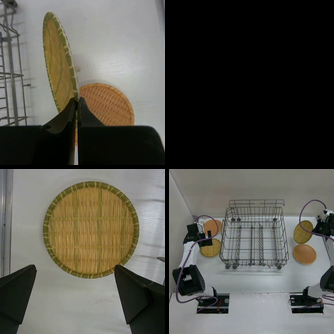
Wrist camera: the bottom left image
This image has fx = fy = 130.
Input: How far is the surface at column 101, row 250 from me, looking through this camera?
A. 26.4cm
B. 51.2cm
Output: A.
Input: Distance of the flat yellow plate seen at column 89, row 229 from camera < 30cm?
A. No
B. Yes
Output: B.
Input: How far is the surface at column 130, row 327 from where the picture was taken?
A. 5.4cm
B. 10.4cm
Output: B.
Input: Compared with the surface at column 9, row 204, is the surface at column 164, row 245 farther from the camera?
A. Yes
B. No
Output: B.
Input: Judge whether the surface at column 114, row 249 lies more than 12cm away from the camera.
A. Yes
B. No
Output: A.
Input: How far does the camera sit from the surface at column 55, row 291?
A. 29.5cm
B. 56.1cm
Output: A.
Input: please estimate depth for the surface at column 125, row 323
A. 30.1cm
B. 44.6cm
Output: A.
